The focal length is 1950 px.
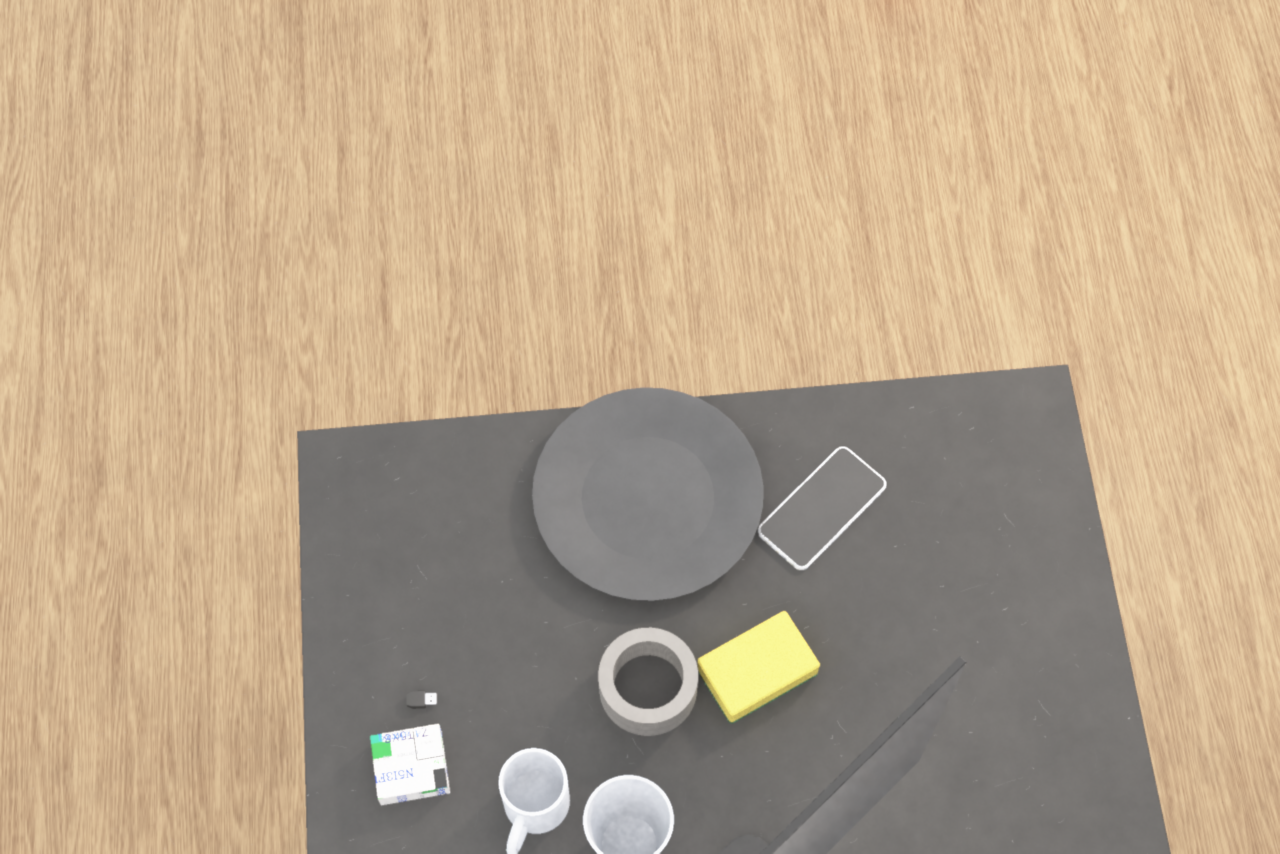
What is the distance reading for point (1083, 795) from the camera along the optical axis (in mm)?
2077

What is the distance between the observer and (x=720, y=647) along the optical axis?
211.2 cm

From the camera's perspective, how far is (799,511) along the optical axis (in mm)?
2207

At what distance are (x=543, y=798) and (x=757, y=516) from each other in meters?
0.40

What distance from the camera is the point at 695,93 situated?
337.8 cm

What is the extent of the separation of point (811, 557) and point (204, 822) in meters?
1.14

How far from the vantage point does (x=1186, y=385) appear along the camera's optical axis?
313.8 centimetres

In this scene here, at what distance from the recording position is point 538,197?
129.51 inches

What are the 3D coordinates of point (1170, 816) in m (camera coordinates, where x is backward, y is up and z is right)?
(-2.843, -0.568, 0.774)

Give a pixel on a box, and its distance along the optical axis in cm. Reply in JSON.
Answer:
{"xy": [409, 764], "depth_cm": 206.4}

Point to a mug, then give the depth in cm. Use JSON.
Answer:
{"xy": [533, 794], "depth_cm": 207.4}

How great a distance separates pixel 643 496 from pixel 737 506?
0.11 meters

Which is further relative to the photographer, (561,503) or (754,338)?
(754,338)

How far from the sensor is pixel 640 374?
314.9 cm

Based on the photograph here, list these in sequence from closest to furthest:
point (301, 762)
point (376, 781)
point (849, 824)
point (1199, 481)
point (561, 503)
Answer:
point (849, 824)
point (376, 781)
point (561, 503)
point (301, 762)
point (1199, 481)

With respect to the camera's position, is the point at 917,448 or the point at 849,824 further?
the point at 917,448

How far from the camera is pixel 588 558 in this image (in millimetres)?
2178

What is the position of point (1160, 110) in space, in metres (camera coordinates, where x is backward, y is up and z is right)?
(-3.361, 0.546, 0.898)

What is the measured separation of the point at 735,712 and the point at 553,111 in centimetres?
155.8
